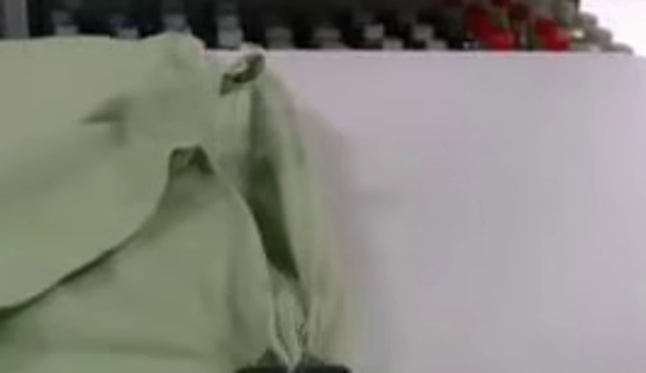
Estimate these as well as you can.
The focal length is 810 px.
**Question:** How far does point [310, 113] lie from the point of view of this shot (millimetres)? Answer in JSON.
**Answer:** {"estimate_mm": 393}

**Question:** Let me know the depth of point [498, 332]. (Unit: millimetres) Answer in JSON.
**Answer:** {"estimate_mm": 262}

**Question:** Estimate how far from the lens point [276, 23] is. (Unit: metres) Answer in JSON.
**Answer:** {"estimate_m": 1.189}

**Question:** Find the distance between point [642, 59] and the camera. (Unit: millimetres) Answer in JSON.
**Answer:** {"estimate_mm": 499}

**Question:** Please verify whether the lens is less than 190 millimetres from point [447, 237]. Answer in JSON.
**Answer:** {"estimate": false}

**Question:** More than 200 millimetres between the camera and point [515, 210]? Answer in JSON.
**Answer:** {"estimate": true}

